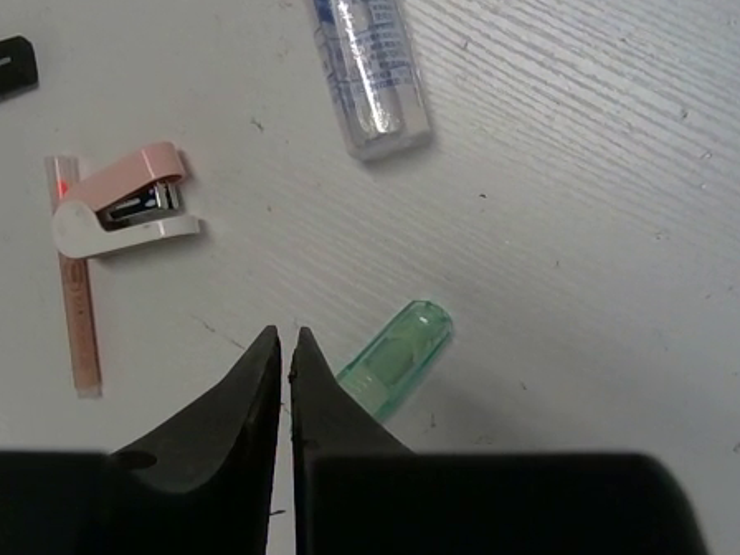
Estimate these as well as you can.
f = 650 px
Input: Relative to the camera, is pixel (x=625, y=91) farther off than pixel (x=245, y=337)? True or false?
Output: false
